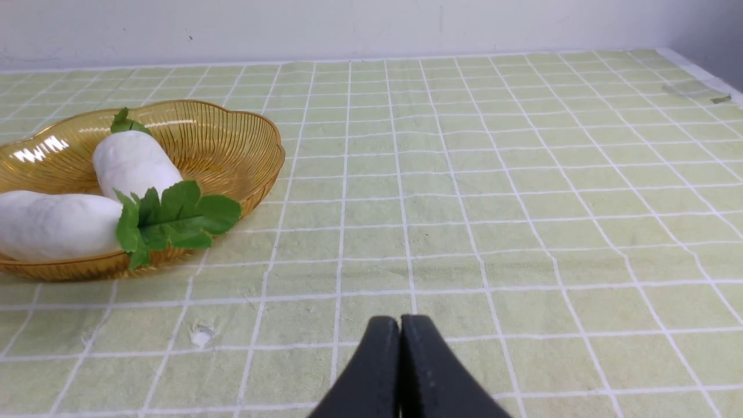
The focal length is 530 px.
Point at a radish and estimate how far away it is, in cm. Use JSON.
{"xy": [58, 227], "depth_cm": 32.1}
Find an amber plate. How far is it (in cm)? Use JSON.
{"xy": [220, 143], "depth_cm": 48.7}
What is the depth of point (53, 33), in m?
0.712
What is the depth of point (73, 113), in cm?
60.2
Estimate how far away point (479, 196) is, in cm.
44.5
